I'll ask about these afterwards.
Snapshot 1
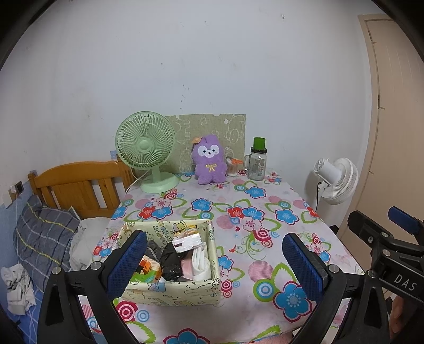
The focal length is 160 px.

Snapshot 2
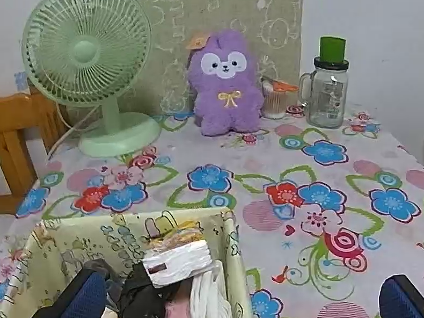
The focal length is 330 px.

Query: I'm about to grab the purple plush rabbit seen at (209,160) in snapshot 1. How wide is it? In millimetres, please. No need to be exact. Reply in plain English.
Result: The purple plush rabbit seen at (209,160) in snapshot 1 measures 128 mm across.
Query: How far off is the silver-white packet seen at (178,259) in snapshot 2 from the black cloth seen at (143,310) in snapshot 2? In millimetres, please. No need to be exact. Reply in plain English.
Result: Straight-line distance, the black cloth seen at (143,310) in snapshot 2 to the silver-white packet seen at (178,259) in snapshot 2: 54 mm.
